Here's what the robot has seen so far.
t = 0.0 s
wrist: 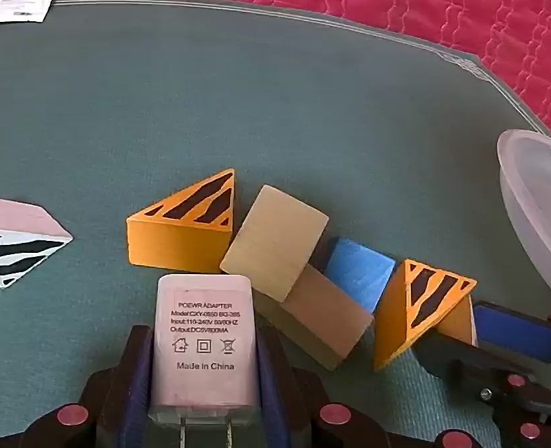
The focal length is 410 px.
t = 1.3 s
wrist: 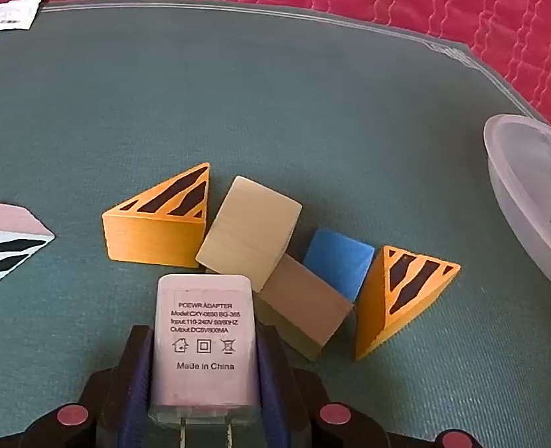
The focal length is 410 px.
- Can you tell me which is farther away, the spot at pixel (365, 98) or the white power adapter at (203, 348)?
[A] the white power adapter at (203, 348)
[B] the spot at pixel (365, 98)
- B
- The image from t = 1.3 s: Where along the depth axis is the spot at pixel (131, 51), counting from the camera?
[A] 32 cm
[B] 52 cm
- A
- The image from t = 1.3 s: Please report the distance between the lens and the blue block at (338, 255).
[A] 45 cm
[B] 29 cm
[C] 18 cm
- C
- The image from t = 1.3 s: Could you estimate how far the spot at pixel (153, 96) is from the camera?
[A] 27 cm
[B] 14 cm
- A
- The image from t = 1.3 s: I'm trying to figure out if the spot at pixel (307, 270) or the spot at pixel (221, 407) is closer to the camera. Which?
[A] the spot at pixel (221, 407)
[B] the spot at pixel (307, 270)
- A
